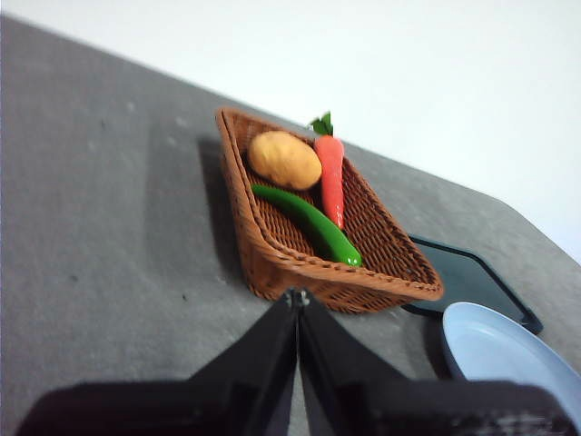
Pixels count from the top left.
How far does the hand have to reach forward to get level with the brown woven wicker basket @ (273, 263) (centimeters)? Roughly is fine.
15
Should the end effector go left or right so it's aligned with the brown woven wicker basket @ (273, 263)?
left
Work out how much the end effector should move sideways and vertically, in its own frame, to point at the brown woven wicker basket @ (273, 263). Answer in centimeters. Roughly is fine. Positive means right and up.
-2, -6
